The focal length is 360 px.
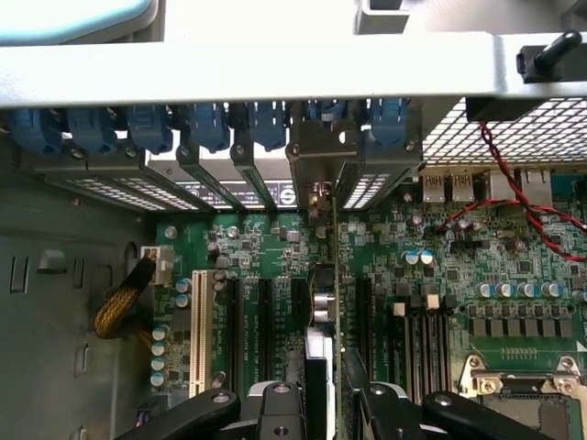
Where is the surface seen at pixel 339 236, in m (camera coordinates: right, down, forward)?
(0.031, 0.008, 0.235)

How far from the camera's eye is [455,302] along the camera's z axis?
21.2cm

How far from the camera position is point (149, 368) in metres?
0.231

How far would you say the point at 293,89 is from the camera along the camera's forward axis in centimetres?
8.9

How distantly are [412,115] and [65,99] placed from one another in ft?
0.358

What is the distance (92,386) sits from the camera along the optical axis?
0.180 metres

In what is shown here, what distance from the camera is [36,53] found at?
9.2 cm

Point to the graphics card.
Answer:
(323, 303)

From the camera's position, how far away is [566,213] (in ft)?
0.754

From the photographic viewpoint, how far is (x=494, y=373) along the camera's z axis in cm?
21.8

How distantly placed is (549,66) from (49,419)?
0.702 feet

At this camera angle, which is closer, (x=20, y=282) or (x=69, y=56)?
(x=69, y=56)

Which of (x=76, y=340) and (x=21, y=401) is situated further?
(x=76, y=340)

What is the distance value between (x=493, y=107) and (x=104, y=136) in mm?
122

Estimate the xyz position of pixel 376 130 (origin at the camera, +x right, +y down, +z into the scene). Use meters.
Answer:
(0.028, -0.031, 0.119)

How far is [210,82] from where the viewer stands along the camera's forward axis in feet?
0.295

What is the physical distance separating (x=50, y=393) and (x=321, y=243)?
0.159 metres
